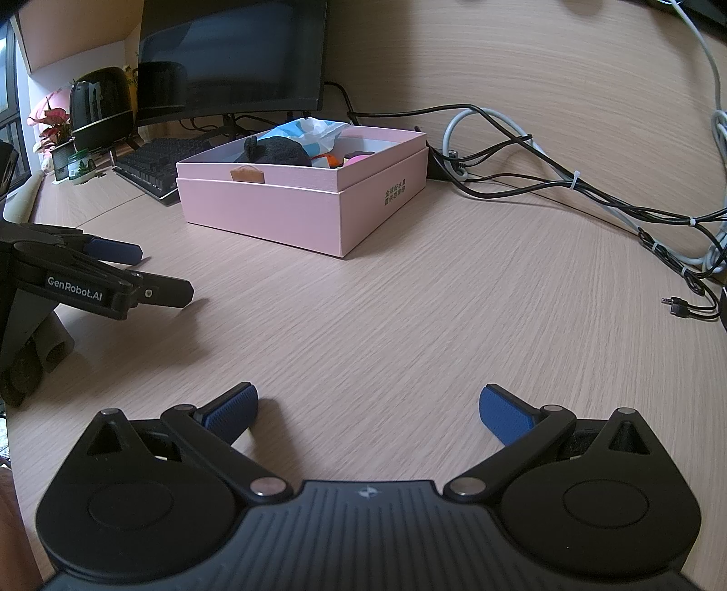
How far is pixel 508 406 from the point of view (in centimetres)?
10.9

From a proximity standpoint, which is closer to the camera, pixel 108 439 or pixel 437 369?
pixel 108 439

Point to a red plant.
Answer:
[50, 132]

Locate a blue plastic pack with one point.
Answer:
(314, 132)

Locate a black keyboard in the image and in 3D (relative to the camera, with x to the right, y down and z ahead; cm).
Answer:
(155, 166), at (-33.8, -22.5, 42.1)

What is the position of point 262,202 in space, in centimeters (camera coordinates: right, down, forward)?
(-8.5, -8.5, 24.9)

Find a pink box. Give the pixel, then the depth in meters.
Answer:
(291, 214), 0.244 meters

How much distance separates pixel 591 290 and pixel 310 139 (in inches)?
11.90

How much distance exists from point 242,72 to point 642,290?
597 millimetres

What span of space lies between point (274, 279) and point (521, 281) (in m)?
0.18

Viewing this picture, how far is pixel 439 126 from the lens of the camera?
407mm

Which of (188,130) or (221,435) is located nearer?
(221,435)

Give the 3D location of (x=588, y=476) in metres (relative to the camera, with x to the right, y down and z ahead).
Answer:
(0.044, 0.033, 0.051)

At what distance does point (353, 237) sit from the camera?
9.96 inches

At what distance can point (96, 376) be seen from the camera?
0.15 metres

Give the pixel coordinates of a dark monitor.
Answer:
[236, 55]

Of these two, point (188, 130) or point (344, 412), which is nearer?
point (344, 412)

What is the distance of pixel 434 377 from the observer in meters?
0.17

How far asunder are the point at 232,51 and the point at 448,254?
1.628 feet

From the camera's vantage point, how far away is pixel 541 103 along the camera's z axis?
0.32 metres

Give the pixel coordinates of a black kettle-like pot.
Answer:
(102, 109)

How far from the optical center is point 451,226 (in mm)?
299

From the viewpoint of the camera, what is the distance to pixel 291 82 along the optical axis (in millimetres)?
371
